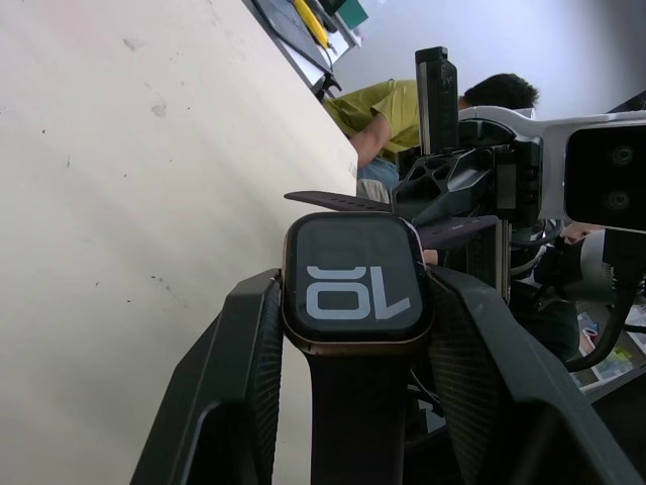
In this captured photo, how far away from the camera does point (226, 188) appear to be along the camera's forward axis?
0.855 ft

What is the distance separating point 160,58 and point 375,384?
0.279 m

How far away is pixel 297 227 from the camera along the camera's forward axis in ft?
0.345

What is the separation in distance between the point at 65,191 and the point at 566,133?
0.664 ft

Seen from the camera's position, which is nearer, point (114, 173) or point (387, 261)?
point (387, 261)

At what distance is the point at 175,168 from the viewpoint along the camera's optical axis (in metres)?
0.228

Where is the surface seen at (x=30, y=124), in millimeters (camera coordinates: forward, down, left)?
(162, -49, 120)

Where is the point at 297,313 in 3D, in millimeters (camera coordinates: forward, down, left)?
(87, 15, 5)

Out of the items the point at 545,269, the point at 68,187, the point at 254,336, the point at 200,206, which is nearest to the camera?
the point at 254,336

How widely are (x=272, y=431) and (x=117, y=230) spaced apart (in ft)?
0.432

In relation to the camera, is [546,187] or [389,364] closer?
[389,364]

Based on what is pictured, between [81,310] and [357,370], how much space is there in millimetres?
106

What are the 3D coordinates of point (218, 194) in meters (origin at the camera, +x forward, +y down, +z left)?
(0.249, -0.030, 0.065)

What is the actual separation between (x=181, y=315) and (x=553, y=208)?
163 mm

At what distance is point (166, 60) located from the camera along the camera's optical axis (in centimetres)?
28.3

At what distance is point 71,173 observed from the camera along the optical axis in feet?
0.545

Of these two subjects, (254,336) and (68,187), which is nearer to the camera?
(254,336)

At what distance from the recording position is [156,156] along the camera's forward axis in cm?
22.0

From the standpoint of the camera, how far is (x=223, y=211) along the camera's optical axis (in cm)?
24.4

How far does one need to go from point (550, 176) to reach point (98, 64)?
23.6 cm

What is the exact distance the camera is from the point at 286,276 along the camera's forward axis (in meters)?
0.094

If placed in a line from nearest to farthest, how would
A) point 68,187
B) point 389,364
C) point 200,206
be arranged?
point 389,364 < point 68,187 < point 200,206

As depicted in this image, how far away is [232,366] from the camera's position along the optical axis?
0.063 metres
